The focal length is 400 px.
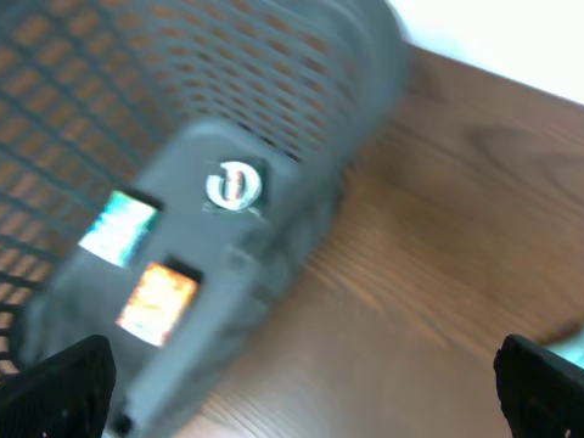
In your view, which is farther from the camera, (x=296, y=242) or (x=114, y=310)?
(x=114, y=310)

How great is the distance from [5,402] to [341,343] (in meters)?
0.391

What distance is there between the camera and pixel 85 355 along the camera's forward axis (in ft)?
0.290

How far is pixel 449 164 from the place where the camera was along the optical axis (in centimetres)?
48.2

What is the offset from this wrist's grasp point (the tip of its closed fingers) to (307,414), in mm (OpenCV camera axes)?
(15, 171, 316)

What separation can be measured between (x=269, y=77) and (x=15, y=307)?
37.2cm

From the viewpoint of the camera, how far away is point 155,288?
0.414 metres

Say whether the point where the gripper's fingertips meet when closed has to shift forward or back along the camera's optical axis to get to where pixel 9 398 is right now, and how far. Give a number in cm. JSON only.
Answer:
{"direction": "back", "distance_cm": 2.7}

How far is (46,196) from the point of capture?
400 mm

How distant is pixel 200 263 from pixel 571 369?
16.06 inches

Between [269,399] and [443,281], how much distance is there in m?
0.230

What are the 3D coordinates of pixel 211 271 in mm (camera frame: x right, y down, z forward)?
(-90, 59, 443)

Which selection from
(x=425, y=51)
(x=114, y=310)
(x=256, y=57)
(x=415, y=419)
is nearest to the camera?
(x=256, y=57)

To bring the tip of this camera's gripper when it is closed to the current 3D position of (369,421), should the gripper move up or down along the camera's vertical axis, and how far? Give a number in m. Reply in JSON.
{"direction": "down", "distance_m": 0.174}

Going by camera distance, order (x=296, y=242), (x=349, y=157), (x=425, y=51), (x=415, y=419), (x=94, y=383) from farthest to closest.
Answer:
(x=425, y=51)
(x=415, y=419)
(x=296, y=242)
(x=349, y=157)
(x=94, y=383)

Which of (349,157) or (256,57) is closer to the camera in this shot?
(349,157)

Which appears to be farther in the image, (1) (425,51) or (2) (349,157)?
(1) (425,51)

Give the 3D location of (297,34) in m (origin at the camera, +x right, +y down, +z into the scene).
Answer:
(0.004, -0.129, 0.277)

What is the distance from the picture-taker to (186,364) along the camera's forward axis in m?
0.178

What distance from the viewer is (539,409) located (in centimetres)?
7.4

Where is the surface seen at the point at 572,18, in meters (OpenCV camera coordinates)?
(0.283, -0.202, 0.388)

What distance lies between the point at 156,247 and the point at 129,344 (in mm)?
109

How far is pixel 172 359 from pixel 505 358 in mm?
139

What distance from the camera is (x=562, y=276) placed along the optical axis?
0.422m

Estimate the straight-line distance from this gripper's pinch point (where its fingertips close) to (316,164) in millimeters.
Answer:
119

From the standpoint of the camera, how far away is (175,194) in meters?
0.479

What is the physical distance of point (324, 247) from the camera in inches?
18.41
